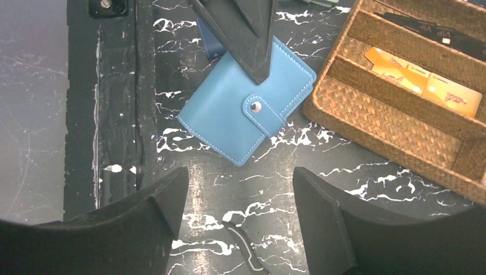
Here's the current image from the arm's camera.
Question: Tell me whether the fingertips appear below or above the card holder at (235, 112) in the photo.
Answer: below

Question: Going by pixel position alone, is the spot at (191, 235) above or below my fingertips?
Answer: below

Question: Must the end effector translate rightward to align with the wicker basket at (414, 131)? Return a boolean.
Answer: true

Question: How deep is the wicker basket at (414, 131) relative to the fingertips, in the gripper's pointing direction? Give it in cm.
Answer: 18.0 cm

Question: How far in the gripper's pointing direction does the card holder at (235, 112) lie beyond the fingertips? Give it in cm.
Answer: 6.9 cm

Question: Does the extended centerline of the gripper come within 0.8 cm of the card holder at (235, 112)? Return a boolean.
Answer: false

